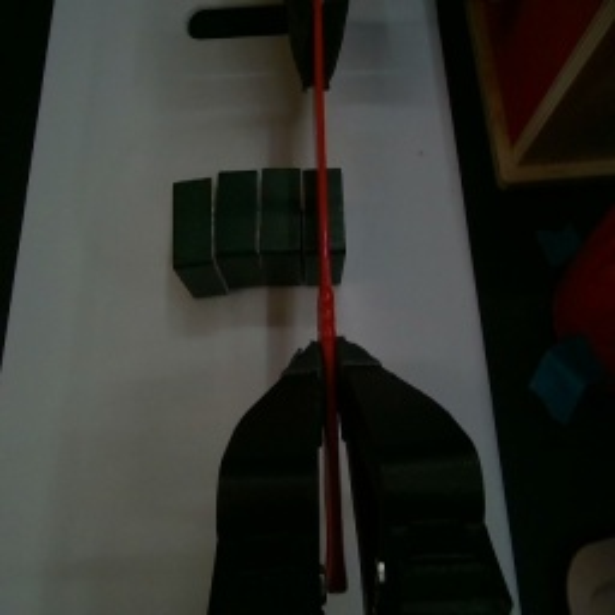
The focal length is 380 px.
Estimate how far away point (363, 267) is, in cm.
22.6
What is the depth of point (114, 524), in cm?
19.3
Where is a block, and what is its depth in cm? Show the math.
Pixel: (195, 263)
Endpoints: (173, 242), (213, 236)
Span in pixels = √((213 − 173)² + (242 − 236)²) = 40 px
Physical span ≈ 2.1 cm
Distance = focal length × physical span ÷ span in pixels = 380 × 2.1 ÷ 40 = 19.9 cm
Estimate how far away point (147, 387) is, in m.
0.21
